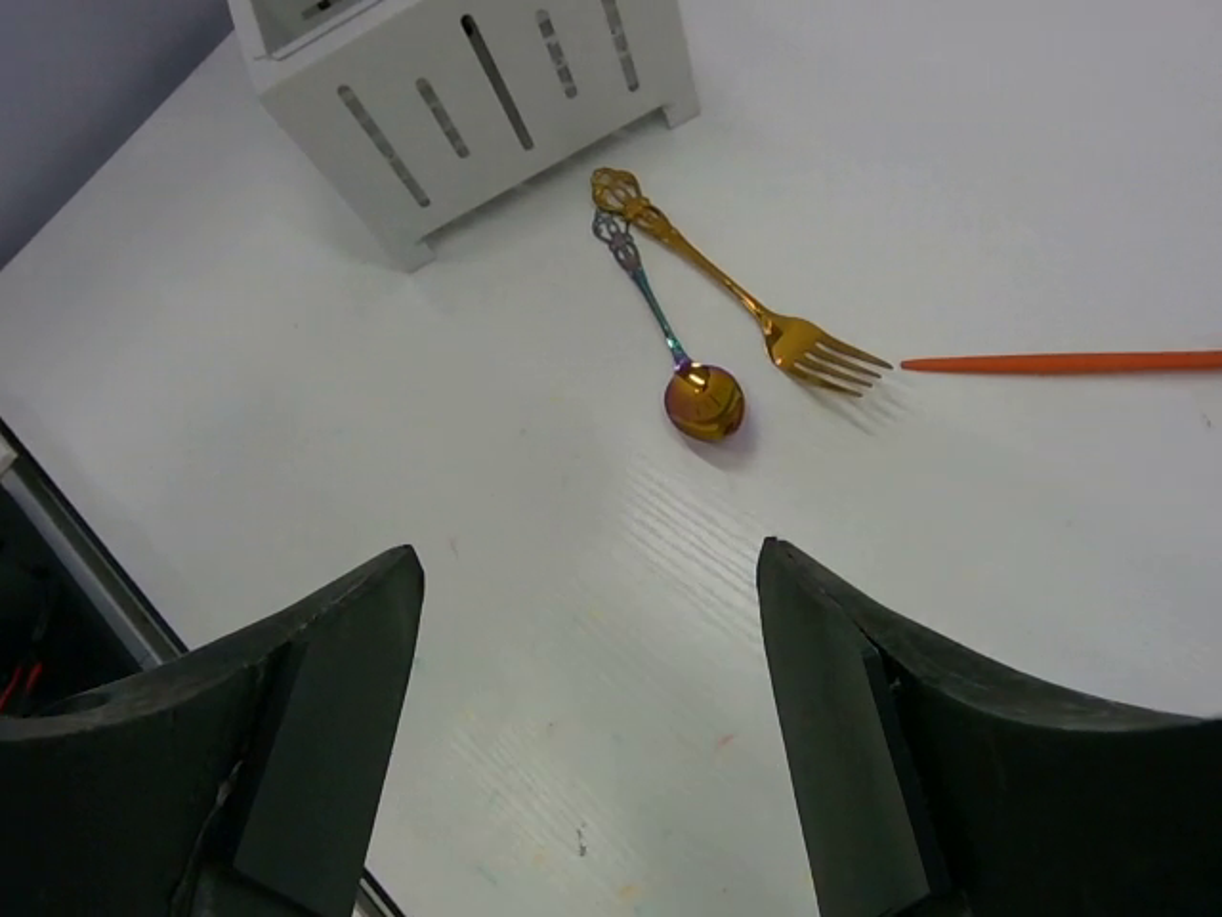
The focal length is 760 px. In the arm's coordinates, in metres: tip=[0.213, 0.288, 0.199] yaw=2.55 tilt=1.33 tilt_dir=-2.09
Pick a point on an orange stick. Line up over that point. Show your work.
Orange stick: pixel (1173, 362)
Spot straight below the gripper: (720, 694)
Offset right in the picture ≈ 0.192 m
Offset up in the picture ≈ 0.117 m
Picture right, in the arm's axes = (cos(yaw), sin(yaw)) = (cos(2.55), sin(2.55)) = (-0.830, 0.558)
Picture up, in the arm's axes = (-sin(yaw), cos(yaw)) = (-0.558, -0.830)
Move = offset right × picture right + offset up × picture up = 0.192 × (-0.830, 0.558) + 0.117 × (-0.558, -0.830) = (-0.225, 0.010) m
Goal = tip + move = (0.213, 0.288) + (-0.225, 0.010) = (-0.012, 0.298) m
Length of the move = √((-0.225)² + 0.010²) = 0.225 m
Already lined up (within 0.02 m)? 0.225 ≥ 0.02, so no
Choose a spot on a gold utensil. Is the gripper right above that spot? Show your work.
Gold utensil: pixel (804, 352)
Spot straight below the gripper: (720, 694)
Offset right in the picture ≈ 0.051 m
Offset up in the picture ≈ 0.147 m
Picture right, in the arm's axes = (cos(yaw), sin(yaw)) = (cos(2.55), sin(2.55)) = (-0.830, 0.558)
Picture up, in the arm's axes = (-sin(yaw), cos(yaw)) = (-0.558, -0.830)
Move = offset right × picture right + offset up × picture up = 0.051 × (-0.830, 0.558) + 0.147 × (-0.558, -0.830) = (-0.124, -0.094) m
Goal = tip + move = (0.213, 0.288) + (-0.124, -0.094) = (0.089, 0.194) m
Length of the move = √((-0.124)² + (-0.094)²) = 0.156 m
Lined up (within 0.02 m)? 0.156 ≥ 0.02, so no
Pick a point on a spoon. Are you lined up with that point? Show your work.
Spoon: pixel (707, 402)
Spot straight below the gripper: (720, 694)
Offset right in the picture ≈ 0.007 m
Offset up in the picture ≈ 0.119 m
Picture right, in the arm's axes = (cos(yaw), sin(yaw)) = (cos(2.55), sin(2.55)) = (-0.830, 0.558)
Picture up, in the arm's axes = (-sin(yaw), cos(yaw)) = (-0.558, -0.830)
Move = offset right × picture right + offset up × picture up = 0.007 × (-0.830, 0.558) + 0.119 × (-0.558, -0.830) = (-0.072, -0.095) m
Goal = tip + move = (0.213, 0.288) + (-0.072, -0.095) = (0.141, 0.193) m
Length of the move = √((-0.072)² + (-0.095)²) = 0.119 m
Lined up (within 0.02 m)? 0.119 ≥ 0.02, so no
